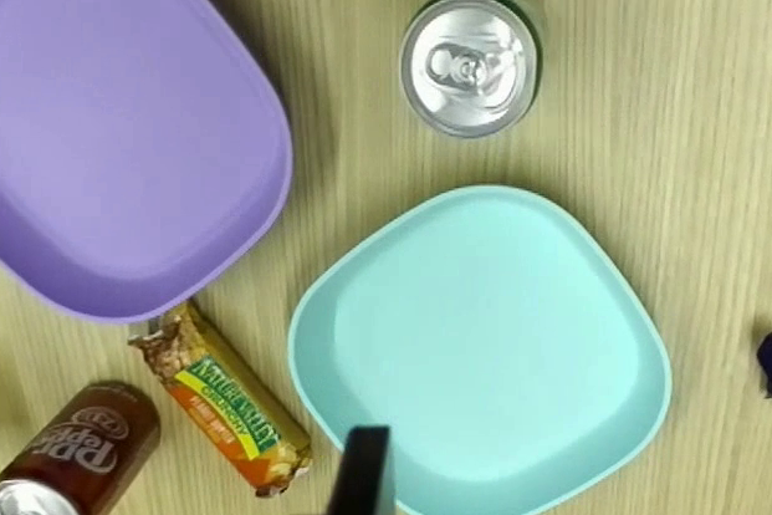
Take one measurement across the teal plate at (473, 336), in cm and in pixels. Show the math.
Actual size ≈ 18.7 cm
Edges: (387, 225), (569, 498)
Size in pixels = √((569 - 387)² + (498 - 225)²) = 328 px
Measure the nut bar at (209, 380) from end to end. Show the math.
Actual size ≈ 11.9 cm
Edges: (158, 320), (293, 478)
Size in pixels = √((293 - 158)² + (478 - 320)²) = 208 px
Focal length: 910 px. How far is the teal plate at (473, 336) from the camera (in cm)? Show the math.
Depth = focal length · actual size / size in pixels = 910 · 18.7 / 328 = 51.9 cm
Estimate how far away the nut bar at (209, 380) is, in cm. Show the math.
Depth = focal length · actual size / size in pixels = 910 · 11.9 / 208 = 52.1 cm
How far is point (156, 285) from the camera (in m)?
0.504
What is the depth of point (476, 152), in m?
0.467
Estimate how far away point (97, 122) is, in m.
0.473
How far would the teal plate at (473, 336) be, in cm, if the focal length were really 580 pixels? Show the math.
Depth = focal length · actual size / size in pixels = 580 · 18.7 / 328 = 33.1 cm
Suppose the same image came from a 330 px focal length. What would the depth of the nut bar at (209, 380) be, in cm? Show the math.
Depth = focal length · actual size / size in pixels = 330 · 11.9 / 208 = 18.9 cm
